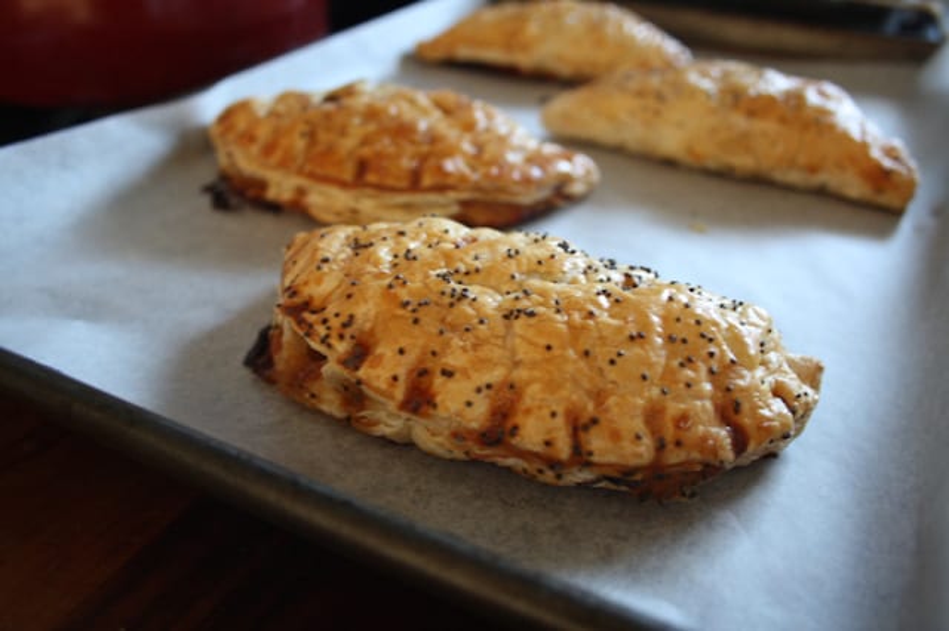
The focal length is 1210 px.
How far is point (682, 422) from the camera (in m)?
0.279
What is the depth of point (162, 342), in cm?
32.7
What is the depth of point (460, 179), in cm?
37.9
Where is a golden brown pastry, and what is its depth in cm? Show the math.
Position in the image: (533, 356)
Edges: (279, 307), (808, 414)
Apparent size = sqrt((808 - 279)^2 + (414 - 307)^2) = 540 px
Actual size: about 13.0 cm
Distance = focal length * actual size / apparent size = 1210 * 13.0 / 540 = 29.1 cm
